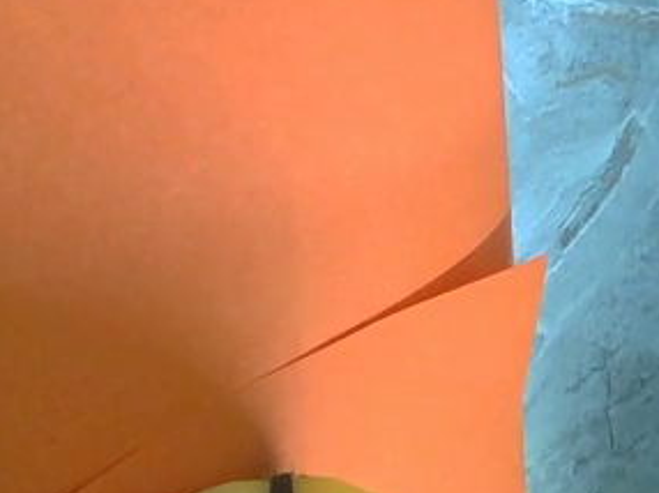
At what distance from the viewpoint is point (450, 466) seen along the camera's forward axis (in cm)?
12.1

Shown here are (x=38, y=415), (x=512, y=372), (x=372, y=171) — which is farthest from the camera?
(x=512, y=372)

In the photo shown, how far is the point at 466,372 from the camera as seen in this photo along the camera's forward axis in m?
0.119

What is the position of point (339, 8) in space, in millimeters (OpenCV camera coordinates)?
(1, -24, 88)

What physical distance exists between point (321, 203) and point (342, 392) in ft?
0.075

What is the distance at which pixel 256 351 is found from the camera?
9.2cm

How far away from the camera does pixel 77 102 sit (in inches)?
2.81

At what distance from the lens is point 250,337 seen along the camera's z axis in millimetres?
91

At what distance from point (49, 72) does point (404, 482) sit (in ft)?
0.230

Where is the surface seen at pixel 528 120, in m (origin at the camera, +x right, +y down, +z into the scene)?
(0.025, -0.016, 0.115)

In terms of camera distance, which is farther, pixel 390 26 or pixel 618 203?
pixel 618 203

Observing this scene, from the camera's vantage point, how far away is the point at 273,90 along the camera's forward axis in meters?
0.086

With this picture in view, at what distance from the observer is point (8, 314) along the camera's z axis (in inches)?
2.82

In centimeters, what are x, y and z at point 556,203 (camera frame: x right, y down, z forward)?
(3.0, -0.6, 12.5)

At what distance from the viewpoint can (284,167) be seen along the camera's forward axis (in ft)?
0.292

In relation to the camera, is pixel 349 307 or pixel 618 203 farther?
pixel 618 203

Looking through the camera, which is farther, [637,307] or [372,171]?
[637,307]

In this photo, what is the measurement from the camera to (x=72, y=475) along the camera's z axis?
8.0 cm

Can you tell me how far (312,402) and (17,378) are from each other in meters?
0.036

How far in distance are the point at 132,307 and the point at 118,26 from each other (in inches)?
0.97

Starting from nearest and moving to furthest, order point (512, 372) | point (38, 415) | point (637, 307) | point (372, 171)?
point (38, 415)
point (372, 171)
point (512, 372)
point (637, 307)

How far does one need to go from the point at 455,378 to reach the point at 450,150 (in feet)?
0.100
